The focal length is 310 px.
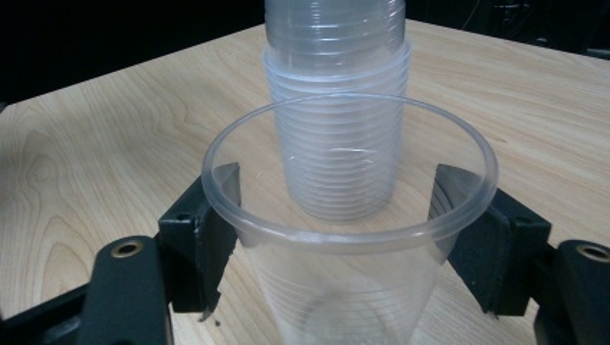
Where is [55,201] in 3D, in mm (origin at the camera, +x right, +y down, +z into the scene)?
(-179, 22, 223)

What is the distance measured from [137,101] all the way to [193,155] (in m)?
0.14

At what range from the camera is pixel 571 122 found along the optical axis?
9.38 inches

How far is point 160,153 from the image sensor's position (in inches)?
10.15

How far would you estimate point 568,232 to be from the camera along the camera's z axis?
167mm

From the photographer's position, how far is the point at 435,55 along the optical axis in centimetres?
35.5

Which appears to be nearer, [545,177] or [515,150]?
[545,177]

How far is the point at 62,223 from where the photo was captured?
0.677 feet

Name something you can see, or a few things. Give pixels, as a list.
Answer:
- single clear cup (346, 237)

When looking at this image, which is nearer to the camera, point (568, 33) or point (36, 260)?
point (36, 260)

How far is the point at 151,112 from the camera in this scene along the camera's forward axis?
0.31 metres

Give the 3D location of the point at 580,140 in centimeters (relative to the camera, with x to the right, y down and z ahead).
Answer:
(19.8, -2.3, 22.2)

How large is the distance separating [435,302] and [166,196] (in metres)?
0.18

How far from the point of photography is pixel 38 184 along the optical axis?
9.48 inches

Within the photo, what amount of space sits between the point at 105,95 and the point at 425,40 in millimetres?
386

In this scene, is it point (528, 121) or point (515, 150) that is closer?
point (515, 150)

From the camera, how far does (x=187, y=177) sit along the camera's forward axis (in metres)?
0.23

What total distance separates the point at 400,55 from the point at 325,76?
0.118ft
